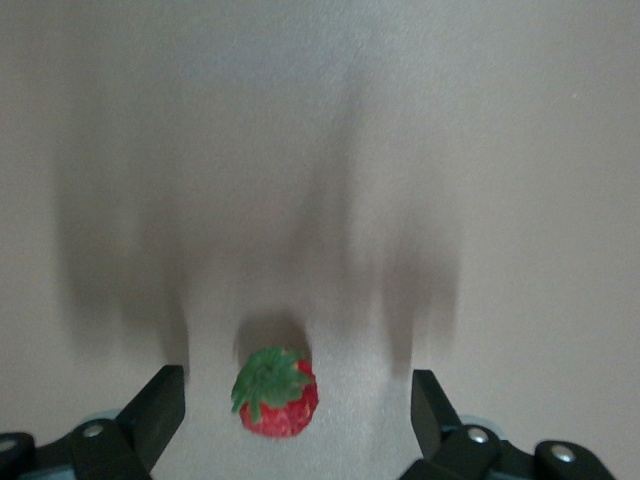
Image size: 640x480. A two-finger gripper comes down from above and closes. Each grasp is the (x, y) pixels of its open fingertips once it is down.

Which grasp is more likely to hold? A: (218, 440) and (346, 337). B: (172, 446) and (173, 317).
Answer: A

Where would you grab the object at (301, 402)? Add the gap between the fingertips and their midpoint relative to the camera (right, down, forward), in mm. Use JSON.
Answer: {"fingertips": [[205, 374], [344, 390]], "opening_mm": 53, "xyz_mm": [-18, 53, 148]}

